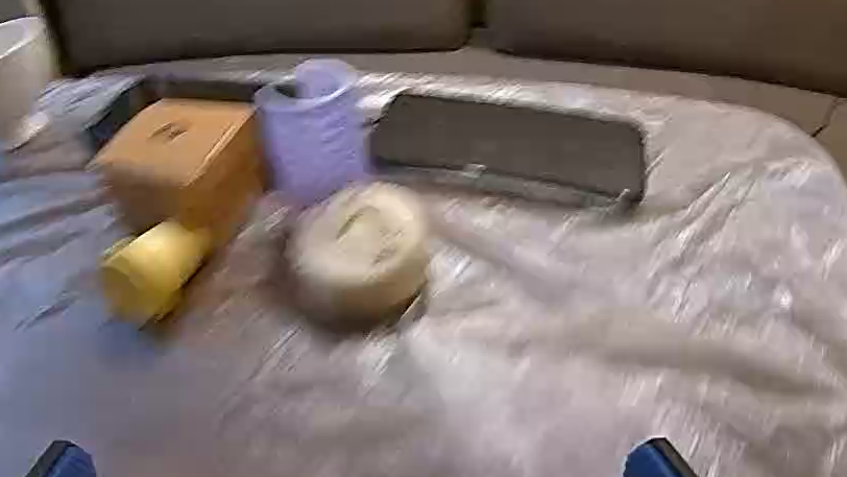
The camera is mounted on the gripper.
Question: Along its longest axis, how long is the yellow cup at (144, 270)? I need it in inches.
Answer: close to 1.8 inches

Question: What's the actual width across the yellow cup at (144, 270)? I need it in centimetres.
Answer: Approximately 3.3 centimetres.

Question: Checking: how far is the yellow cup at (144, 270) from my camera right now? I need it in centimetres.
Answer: Maybe 24.7 centimetres.

